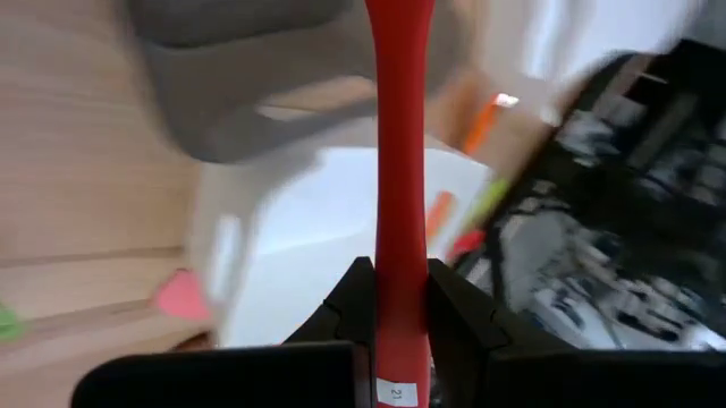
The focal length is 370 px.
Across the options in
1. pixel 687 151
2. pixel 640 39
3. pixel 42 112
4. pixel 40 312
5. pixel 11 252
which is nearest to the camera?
pixel 42 112

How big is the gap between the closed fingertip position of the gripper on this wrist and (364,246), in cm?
25.0

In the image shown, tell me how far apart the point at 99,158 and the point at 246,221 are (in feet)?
0.286

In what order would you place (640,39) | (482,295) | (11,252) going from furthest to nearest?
(640,39)
(11,252)
(482,295)

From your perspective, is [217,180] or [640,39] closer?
[217,180]

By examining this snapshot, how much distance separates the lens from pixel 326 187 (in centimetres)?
29.9

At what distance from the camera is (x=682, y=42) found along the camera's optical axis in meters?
0.720

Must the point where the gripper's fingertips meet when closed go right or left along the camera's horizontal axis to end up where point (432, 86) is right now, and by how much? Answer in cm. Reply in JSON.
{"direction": "right", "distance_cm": 4.6}

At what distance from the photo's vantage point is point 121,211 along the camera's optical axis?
20.8 centimetres

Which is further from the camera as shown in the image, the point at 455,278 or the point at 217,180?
the point at 217,180

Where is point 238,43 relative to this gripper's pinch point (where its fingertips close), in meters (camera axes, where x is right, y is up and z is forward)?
(-0.076, 0.105, 0.081)

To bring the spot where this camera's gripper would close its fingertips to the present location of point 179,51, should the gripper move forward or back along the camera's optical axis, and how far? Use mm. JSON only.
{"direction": "forward", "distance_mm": 65}

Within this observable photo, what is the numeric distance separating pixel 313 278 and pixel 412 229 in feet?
0.735

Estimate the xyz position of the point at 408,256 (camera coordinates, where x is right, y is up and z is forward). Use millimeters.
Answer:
(10, -12, 88)

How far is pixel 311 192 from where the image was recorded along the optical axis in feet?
0.953

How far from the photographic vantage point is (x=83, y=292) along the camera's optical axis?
22.4 centimetres

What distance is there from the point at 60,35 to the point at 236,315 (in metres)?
0.147

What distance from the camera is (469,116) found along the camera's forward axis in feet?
1.219

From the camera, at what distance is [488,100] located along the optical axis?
14.75 inches

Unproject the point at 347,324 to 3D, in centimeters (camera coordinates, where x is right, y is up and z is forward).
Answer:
(-0.3, -2.1, 6.7)

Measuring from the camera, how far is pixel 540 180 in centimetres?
54.1

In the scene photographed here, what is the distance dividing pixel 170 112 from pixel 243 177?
0.056 meters

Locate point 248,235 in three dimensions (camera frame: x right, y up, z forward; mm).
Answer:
(-52, -12, 165)

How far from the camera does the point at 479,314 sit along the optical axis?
0.070 meters

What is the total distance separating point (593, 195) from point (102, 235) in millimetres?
534

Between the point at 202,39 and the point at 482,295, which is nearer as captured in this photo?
the point at 482,295

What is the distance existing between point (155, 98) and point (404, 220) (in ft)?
0.520
